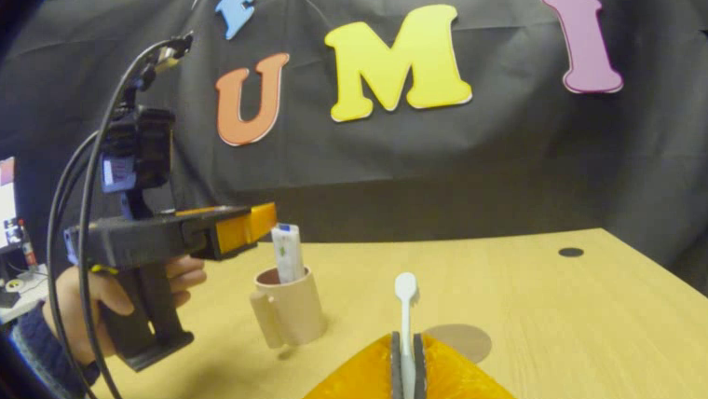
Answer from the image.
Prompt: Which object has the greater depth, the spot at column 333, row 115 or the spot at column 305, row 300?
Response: The spot at column 333, row 115.

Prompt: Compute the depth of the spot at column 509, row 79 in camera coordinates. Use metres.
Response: About 0.553 meters.

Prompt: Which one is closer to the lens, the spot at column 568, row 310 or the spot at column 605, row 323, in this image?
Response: The spot at column 605, row 323.

